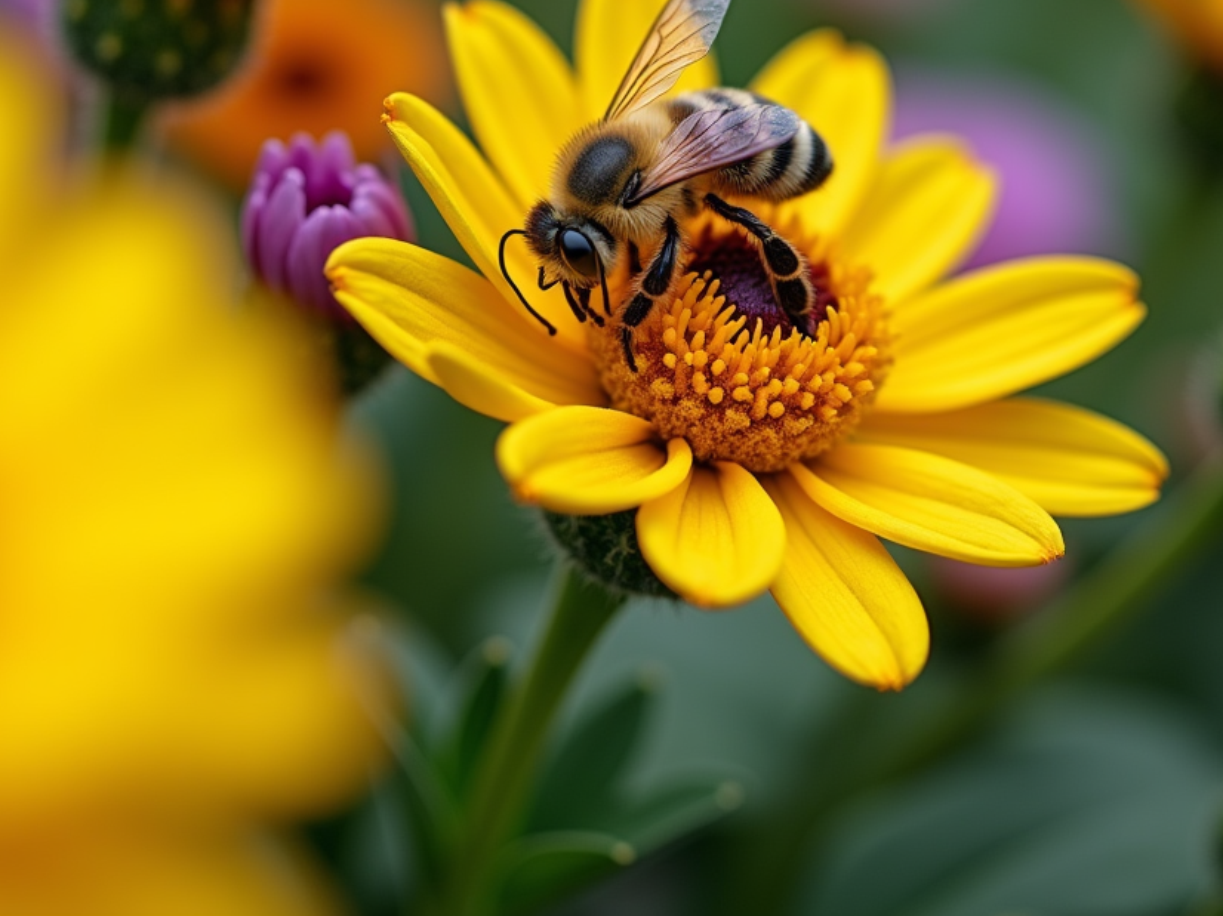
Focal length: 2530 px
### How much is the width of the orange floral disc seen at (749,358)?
approx. 1.3 centimeters

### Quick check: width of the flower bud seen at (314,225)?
approx. 0.8 centimeters

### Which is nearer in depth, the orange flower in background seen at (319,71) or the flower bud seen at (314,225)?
the flower bud

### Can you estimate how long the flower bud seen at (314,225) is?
approx. 1.2 centimeters

